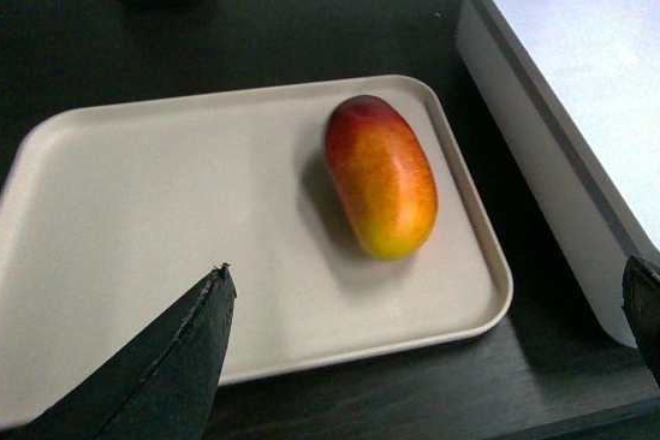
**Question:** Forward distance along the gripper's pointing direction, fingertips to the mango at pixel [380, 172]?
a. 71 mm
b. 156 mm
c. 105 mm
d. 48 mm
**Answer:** b.

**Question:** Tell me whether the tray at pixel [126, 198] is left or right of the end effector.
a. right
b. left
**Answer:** b.

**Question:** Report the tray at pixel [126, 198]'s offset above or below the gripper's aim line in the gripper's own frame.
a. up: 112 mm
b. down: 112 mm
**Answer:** b.

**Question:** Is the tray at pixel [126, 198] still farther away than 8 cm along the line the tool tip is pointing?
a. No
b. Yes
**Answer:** b.

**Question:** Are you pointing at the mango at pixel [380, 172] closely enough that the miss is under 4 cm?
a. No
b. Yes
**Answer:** a.

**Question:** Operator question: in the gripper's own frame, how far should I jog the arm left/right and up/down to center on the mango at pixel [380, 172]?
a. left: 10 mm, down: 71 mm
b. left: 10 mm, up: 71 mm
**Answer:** a.

